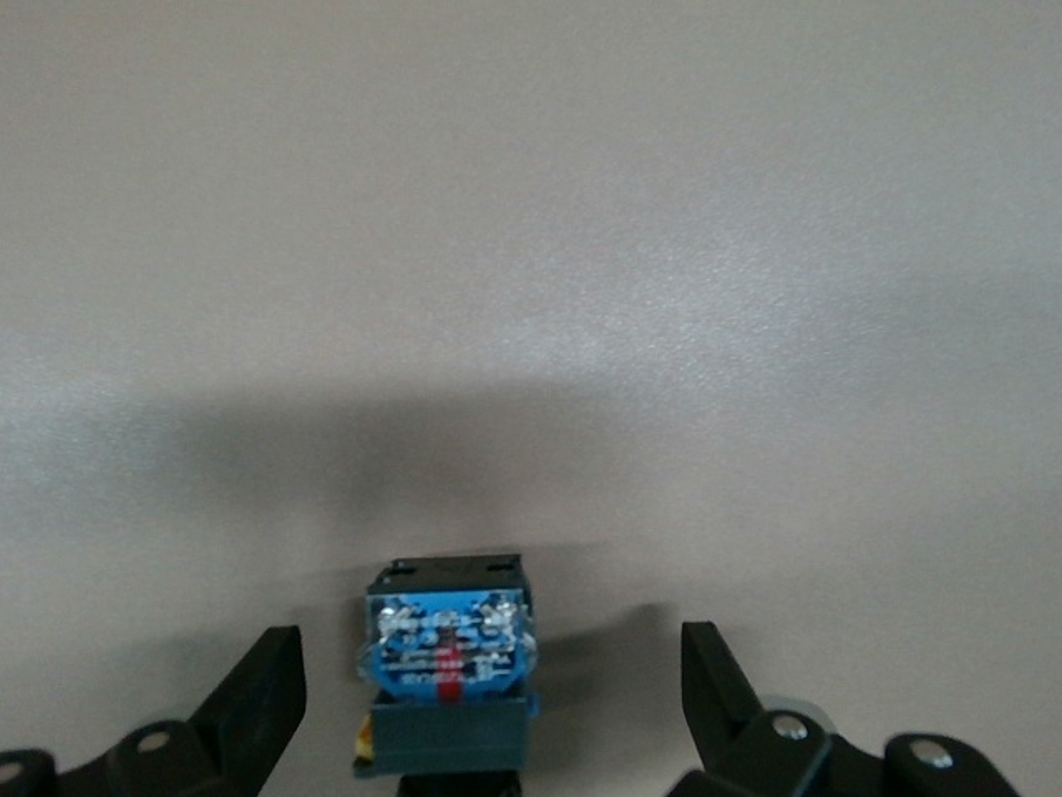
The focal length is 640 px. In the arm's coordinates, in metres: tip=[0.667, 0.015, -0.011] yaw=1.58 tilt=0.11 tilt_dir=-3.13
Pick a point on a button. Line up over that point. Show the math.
Button: at (448, 653)
Going straight down, the gripper lands at: (492, 634)
Offset right in the picture ≈ -0.007 m
Offset up in the picture ≈ 0.008 m (measured parallel to the ground, though from here the point appears below the landing spot)
Picture right, in the arm's axes = (cos(yaw), sin(yaw)) = (cos(1.58), sin(1.58)) = (-0.009, 1.000)
Picture up, in the arm's axes = (-sin(yaw), cos(yaw)) = (-1.000, -0.009)
Move = offset right * picture right + offset up * picture up = -0.007 * (-0.009, 1.000) + 0.008 * (-1.000, -0.009) = (-0.008, -0.007) m
Goal = tip + move = (0.667, 0.015) + (-0.008, -0.007) = (0.659, 0.008) m
Distance to move = sqrt((-0.008)^2 + (-0.007)^2) = 0.011 m
Lined up to begin with (within 0.02 m)? 0.011 < 0.02, so yes
